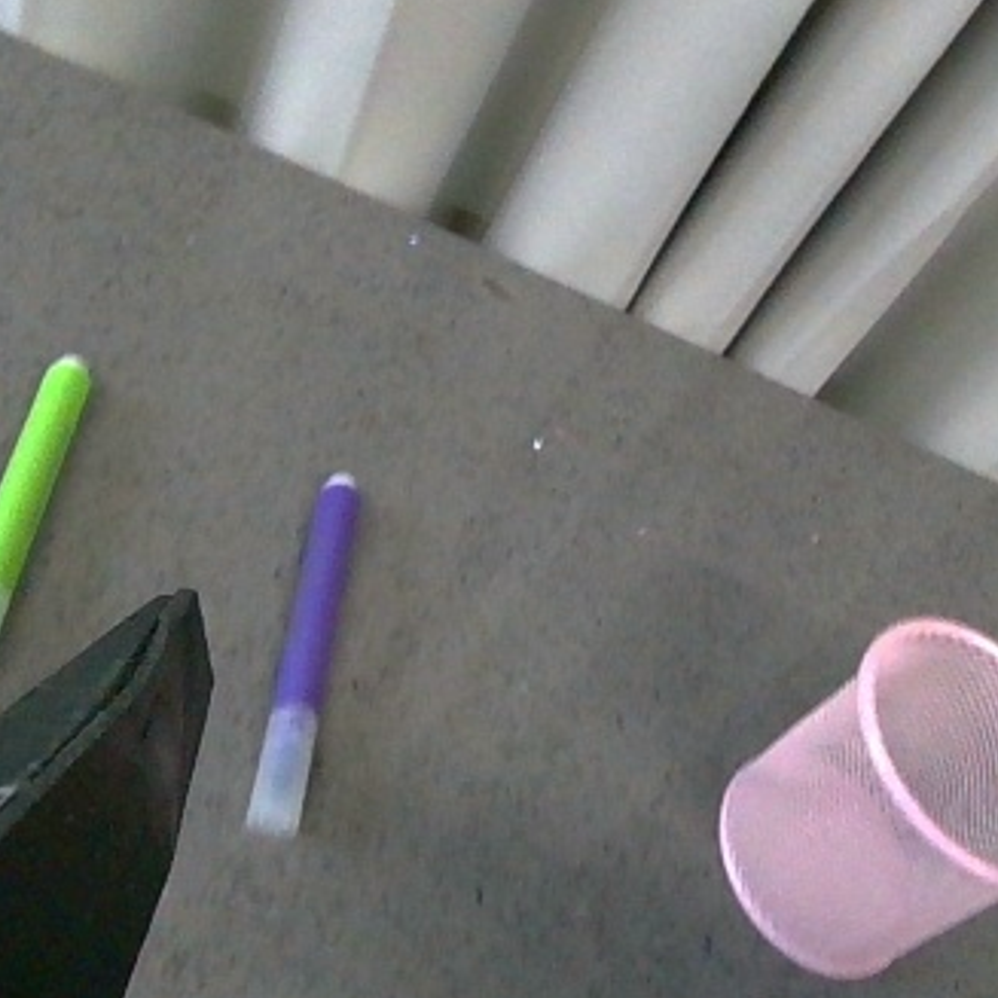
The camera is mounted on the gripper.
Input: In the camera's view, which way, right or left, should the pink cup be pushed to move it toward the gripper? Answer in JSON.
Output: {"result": "left"}
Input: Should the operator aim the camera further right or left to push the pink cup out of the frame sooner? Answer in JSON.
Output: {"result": "left"}
